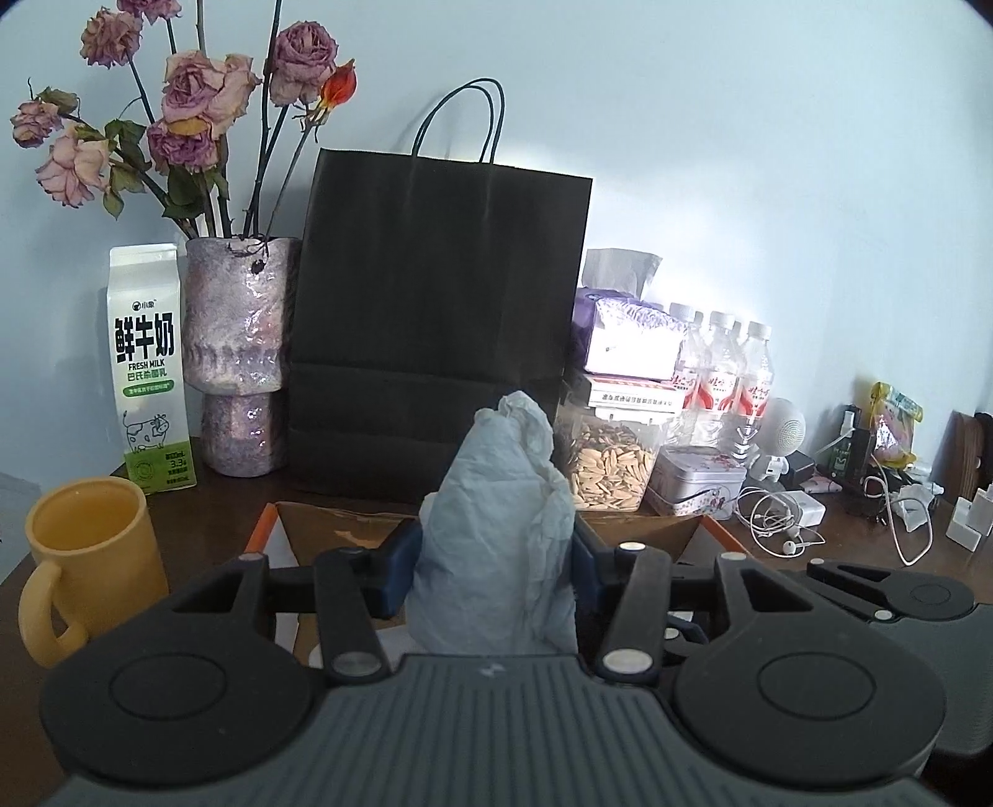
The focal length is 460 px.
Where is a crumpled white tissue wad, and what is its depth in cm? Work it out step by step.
Pixel: (497, 528)
Edges: (420, 525), (574, 523)
Apparent size = sqrt((574 - 420)**2 + (525 - 523)**2) = 154 px
Real size ~ 4.3 cm
Distance from the camera = focal length * real size / apparent size = 460 * 4.3 / 154 = 12.8 cm
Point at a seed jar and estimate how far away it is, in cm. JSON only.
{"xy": [611, 460], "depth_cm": 45.6}
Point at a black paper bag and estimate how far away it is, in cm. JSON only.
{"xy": [435, 323], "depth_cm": 40.9}
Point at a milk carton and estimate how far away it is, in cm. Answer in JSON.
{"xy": [149, 367], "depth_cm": 32.9}
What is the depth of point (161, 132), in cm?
22.8
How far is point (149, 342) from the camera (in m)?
0.324
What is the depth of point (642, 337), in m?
0.407
